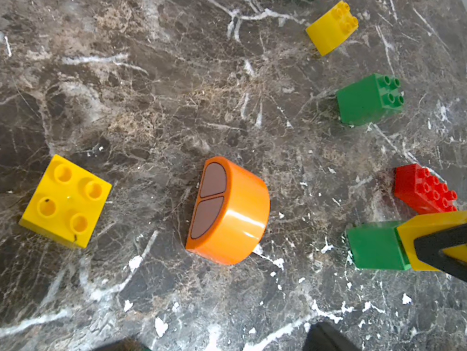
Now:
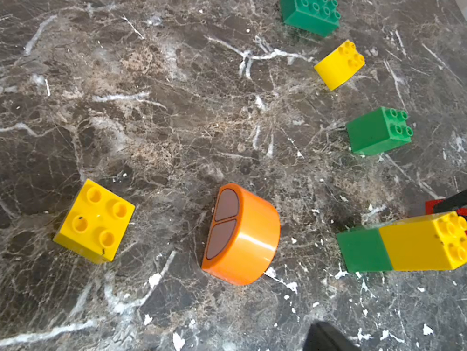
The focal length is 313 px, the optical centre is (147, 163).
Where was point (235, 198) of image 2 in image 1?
[222, 173]
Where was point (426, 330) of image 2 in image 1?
[405, 299]
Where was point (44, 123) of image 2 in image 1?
[5, 89]
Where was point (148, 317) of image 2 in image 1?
[128, 303]
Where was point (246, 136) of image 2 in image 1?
[234, 105]
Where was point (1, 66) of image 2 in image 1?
out of view
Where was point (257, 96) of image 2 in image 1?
[246, 61]
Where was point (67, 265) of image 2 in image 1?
[36, 251]
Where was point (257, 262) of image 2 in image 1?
[245, 241]
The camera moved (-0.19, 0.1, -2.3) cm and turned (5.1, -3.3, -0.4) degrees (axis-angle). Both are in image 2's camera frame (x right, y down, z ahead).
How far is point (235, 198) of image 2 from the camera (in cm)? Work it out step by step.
Match in image 1: (222, 173)
Lens distortion: small
Corrected for the turn = (222, 173) rotated by (-5.1, 3.3, 0.4) degrees = (242, 202)
Disparity in x = 242 − 235 = 7 px, too small to triangulate
Depth ≈ 22.2 cm
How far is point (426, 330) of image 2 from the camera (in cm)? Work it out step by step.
Match in image 1: (405, 299)
Lens distortion: small, but non-square pixels can throw off triangulation
Depth ≈ 29.0 cm
